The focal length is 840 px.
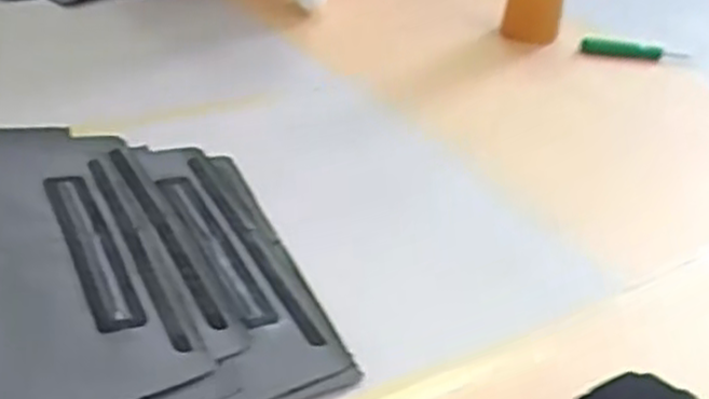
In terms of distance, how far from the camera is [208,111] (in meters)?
0.668

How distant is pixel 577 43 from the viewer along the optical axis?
2.847 ft

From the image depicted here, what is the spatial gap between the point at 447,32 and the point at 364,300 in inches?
17.32

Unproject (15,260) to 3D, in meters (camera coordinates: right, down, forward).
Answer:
(-0.205, 0.037, 0.501)

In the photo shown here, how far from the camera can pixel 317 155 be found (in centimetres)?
63.3

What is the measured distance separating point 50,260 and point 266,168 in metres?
0.186

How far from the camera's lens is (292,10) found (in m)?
0.918

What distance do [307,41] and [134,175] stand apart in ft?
1.058

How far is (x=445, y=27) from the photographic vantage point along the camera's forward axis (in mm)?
973

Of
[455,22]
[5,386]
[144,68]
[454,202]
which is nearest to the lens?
[5,386]

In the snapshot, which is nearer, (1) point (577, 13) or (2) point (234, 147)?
(2) point (234, 147)

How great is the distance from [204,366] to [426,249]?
0.235 metres

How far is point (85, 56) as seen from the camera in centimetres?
85.3

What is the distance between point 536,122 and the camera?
2.367 feet

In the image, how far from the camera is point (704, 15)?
93.0 cm

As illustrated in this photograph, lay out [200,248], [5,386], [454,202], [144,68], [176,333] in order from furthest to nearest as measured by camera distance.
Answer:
[144,68] > [454,202] > [200,248] > [176,333] > [5,386]

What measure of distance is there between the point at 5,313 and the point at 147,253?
0.297 ft

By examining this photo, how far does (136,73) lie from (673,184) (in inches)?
20.38

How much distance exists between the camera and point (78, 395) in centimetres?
41.6

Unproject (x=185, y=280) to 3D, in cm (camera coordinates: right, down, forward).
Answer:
(-10.1, 4.9, 49.7)

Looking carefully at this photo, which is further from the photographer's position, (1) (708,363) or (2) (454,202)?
(2) (454,202)

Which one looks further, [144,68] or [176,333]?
[144,68]

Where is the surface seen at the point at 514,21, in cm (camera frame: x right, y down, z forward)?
(16.6, -18.6, 87.1)
